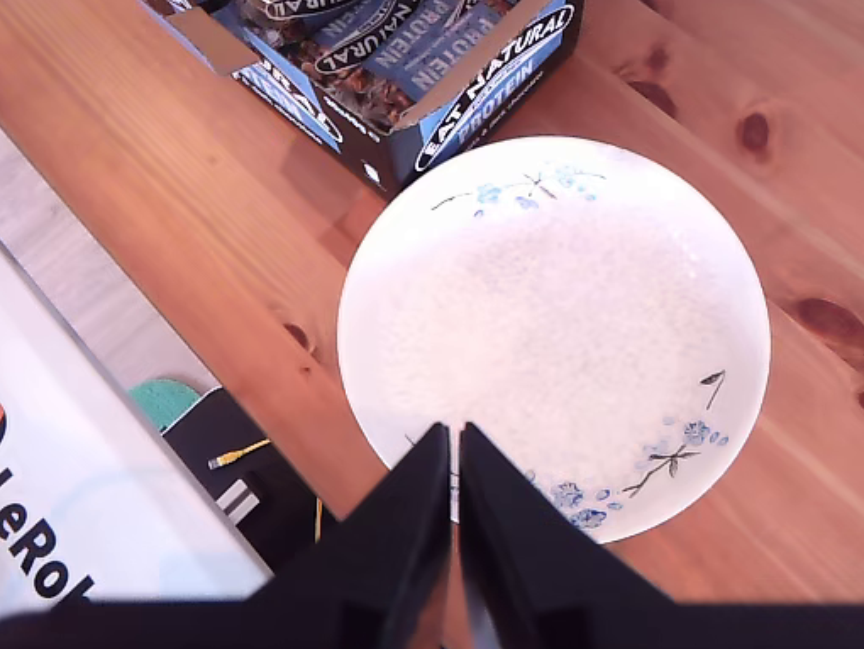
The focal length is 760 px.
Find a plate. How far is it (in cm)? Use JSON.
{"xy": [553, 297], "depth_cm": 38.3}
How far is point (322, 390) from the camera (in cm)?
38.6
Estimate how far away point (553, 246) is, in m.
0.392
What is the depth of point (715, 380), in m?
0.353
